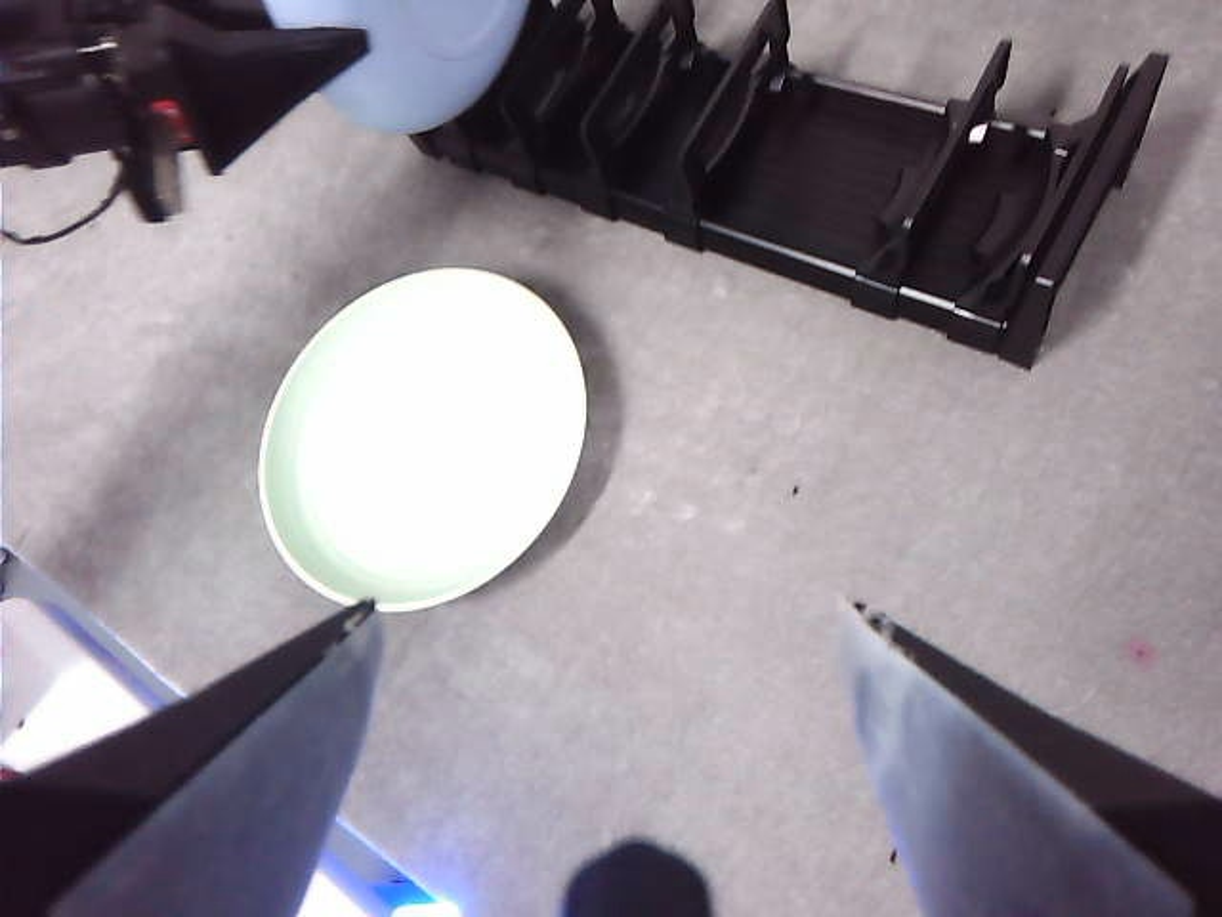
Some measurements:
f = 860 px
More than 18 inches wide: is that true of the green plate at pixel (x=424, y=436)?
No.

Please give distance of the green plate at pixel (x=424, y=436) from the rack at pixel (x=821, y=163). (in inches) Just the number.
10.6

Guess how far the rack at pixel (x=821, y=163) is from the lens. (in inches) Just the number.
18.5

